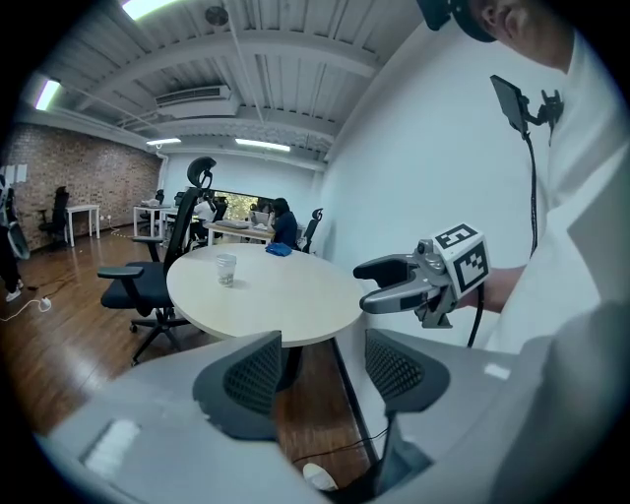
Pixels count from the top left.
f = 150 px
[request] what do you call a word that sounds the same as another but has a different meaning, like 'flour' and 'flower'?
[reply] a word like that is called a homophone.
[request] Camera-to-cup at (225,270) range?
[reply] ~0.467 m.
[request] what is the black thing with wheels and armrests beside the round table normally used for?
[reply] it's an office chair, normally used for sitting at a desk or table.
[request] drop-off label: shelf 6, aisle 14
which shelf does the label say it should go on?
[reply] the label says it should go on shelf 6.
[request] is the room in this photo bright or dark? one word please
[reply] bright
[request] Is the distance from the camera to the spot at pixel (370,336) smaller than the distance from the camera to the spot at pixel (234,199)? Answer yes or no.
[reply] Yes.
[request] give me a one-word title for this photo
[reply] office
